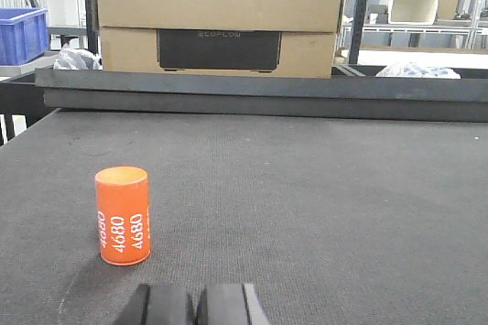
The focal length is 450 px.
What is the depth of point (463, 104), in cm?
88.8
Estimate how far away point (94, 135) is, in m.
0.784
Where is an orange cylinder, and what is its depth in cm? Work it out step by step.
Position in the image: (122, 216)
Endpoints: (120, 166), (127, 264)
Size in the image = sqrt((127 - 120)^2 + (264 - 166)^2) = 98 px
True size: about 8.9 cm
Depth = focal length * true size / size in the image = 450 * 8.9 / 98 = 40.9 cm
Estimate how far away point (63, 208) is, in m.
0.517
